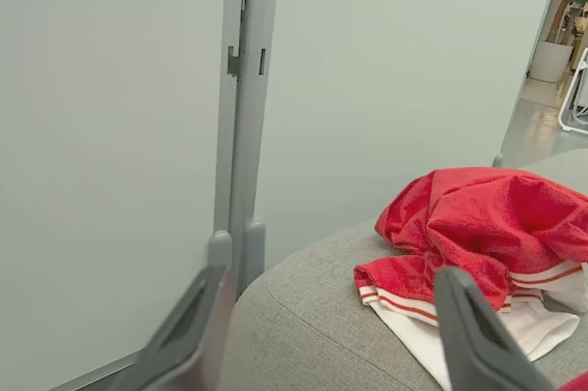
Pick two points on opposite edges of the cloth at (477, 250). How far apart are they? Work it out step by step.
Actual span ≈ 20.6 cm
Edge pixels: (414, 181), (560, 341)
Span in pixels = √((560 - 414)² + (341 - 181)²) = 217 px
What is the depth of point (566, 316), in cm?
41.1
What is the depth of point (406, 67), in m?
0.942
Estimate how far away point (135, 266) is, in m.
0.665
